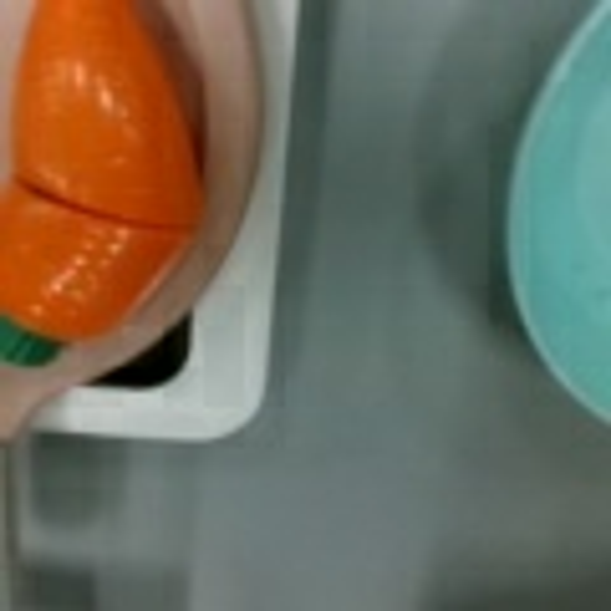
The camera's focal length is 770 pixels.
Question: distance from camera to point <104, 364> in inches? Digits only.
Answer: 6.9

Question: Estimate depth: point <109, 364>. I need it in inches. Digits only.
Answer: 6.9

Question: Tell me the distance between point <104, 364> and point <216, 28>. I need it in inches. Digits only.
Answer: 3.0

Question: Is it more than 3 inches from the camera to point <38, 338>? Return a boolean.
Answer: True

